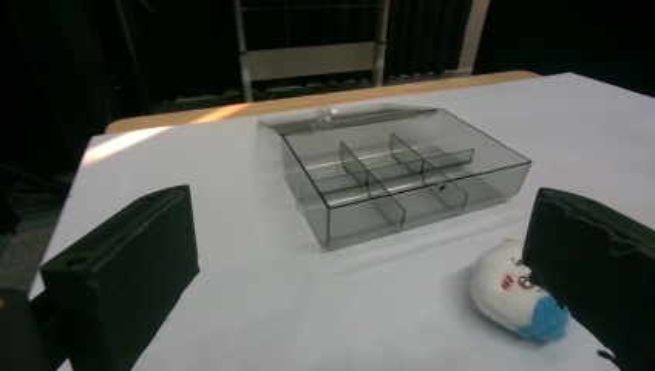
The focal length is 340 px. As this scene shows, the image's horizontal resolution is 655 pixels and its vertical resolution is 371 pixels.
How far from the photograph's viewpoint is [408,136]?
372 millimetres

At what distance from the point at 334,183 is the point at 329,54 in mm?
1691

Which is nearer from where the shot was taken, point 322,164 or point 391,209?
point 391,209

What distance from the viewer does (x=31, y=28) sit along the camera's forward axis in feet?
3.455

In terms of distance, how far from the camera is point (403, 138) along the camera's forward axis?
371 millimetres

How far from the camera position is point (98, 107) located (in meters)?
1.264

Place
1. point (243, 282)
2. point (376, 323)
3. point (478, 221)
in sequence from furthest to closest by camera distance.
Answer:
point (478, 221) > point (243, 282) > point (376, 323)

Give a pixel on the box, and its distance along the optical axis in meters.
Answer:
(394, 175), 0.309 meters

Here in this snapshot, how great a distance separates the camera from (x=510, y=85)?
1.892 ft

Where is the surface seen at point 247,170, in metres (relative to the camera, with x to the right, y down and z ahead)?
(-0.081, -0.015, 0.342)

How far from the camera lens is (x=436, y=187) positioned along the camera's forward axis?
9.75 inches

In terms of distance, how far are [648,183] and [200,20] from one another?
2141 millimetres

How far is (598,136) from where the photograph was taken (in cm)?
42.2

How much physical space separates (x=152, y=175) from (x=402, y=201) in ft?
0.807

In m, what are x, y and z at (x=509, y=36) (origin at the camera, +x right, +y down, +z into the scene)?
(0.750, -0.619, 1.377)

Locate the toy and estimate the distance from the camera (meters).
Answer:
(513, 294), 0.188 meters

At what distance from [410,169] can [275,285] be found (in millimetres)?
165

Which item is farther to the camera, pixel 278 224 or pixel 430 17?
pixel 430 17

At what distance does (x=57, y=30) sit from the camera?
110.5 centimetres
